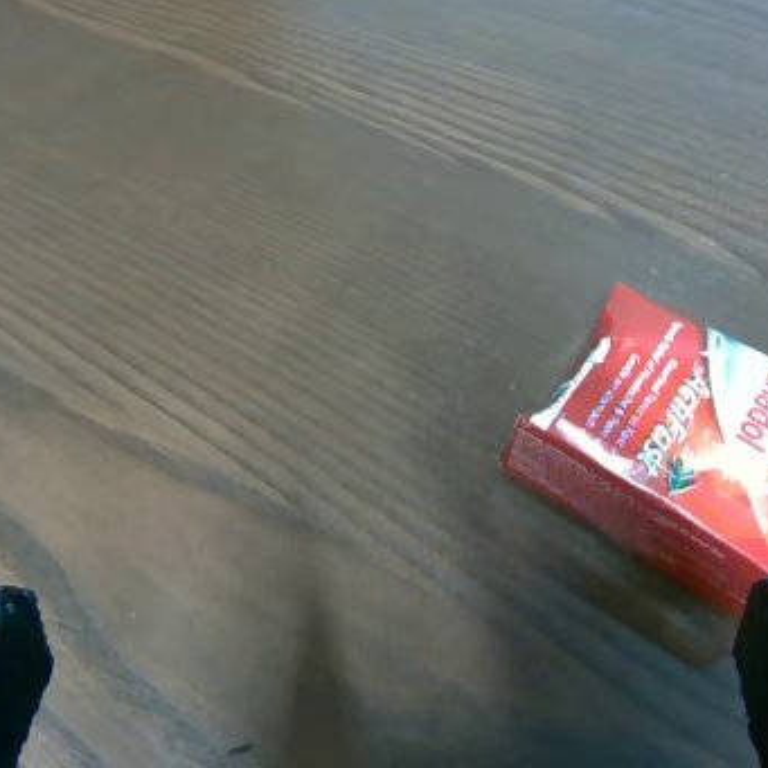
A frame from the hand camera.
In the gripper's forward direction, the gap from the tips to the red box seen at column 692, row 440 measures 10.3 centimetres.
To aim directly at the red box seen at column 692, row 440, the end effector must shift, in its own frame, down.
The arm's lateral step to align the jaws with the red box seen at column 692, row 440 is 8.9 centimetres right.
